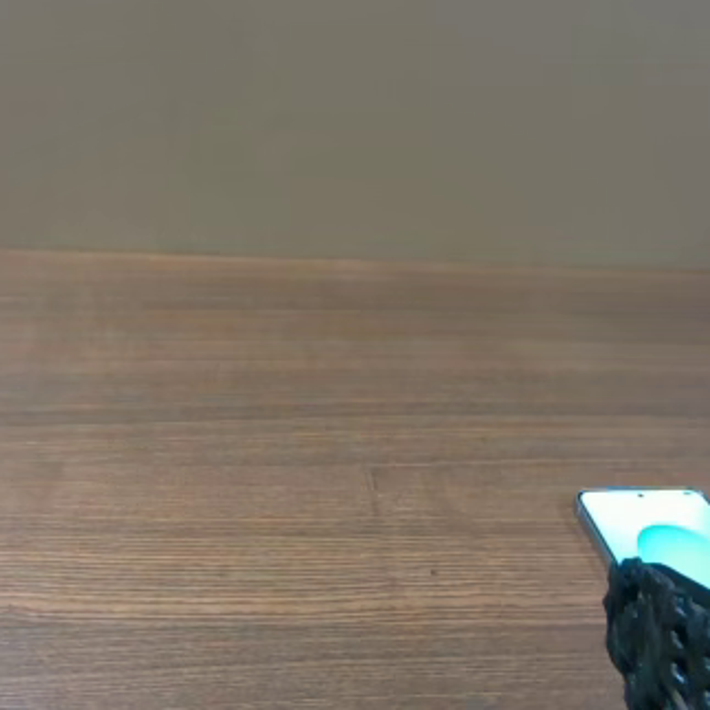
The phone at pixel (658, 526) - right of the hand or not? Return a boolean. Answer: True
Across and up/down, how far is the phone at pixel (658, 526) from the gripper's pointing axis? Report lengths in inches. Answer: 7.2 right, 6.5 down
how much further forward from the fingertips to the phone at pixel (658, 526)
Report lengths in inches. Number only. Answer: 8.1
